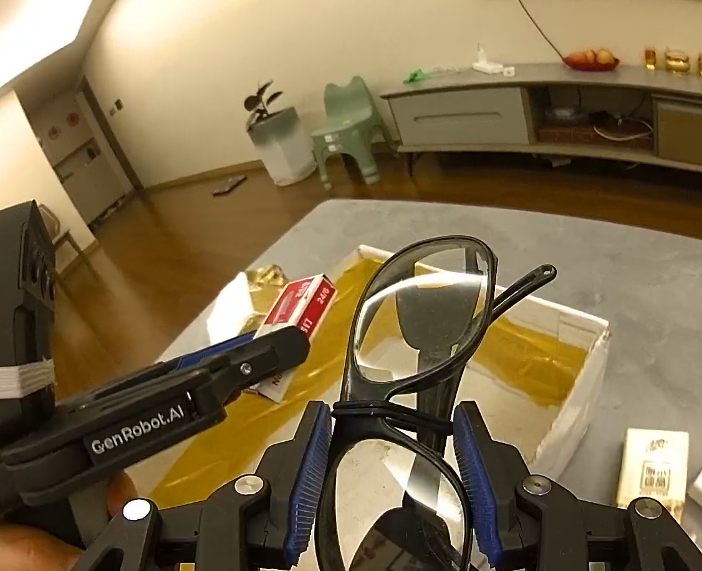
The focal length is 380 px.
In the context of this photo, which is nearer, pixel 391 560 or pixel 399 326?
pixel 391 560

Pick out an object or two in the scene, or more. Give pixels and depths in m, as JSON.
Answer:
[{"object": "small carton", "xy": [651, 463], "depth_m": 0.180}, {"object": "white box", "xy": [573, 390], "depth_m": 0.155}]

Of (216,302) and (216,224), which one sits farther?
(216,224)

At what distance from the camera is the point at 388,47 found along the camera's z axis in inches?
67.00

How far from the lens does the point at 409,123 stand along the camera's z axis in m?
1.60

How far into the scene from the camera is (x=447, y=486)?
92 millimetres

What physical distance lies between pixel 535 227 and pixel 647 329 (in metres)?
0.22

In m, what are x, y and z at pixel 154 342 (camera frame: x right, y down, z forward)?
(-0.908, 0.246, 1.591)

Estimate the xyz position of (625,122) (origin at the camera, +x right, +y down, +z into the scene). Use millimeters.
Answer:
(1053, -674, 1133)

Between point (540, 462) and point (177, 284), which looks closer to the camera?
point (540, 462)

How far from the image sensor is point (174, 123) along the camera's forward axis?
10.924ft

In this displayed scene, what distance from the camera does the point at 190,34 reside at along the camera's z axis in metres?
2.38

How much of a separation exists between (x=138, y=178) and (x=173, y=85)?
234.3cm

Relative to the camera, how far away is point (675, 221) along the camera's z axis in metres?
0.95

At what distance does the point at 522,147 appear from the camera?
4.434 feet

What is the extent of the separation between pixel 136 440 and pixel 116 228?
15.667ft

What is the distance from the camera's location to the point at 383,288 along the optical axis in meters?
0.14

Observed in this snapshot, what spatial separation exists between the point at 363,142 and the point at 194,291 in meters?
1.11
